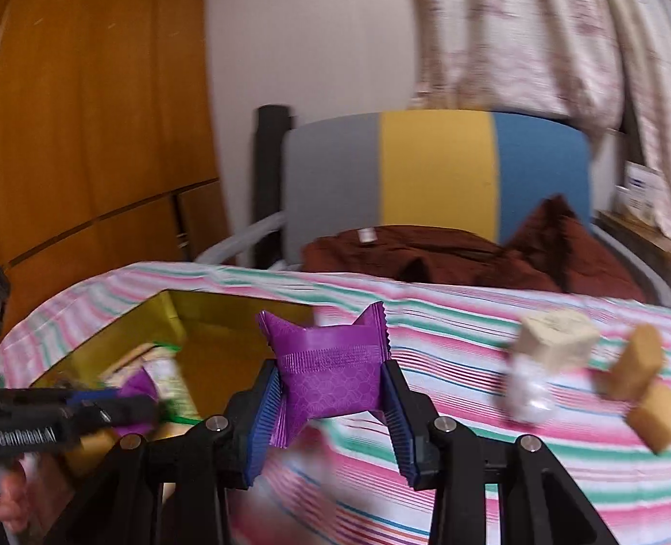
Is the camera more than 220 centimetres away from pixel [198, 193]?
no
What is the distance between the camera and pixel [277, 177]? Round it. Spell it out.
one hundred fifteen centimetres
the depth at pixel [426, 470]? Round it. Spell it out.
six centimetres
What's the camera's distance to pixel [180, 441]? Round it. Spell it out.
seven centimetres
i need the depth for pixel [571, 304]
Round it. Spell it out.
thirty-four centimetres
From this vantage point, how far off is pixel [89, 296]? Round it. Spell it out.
fifty-one centimetres
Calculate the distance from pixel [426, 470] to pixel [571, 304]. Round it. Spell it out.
forty-three centimetres
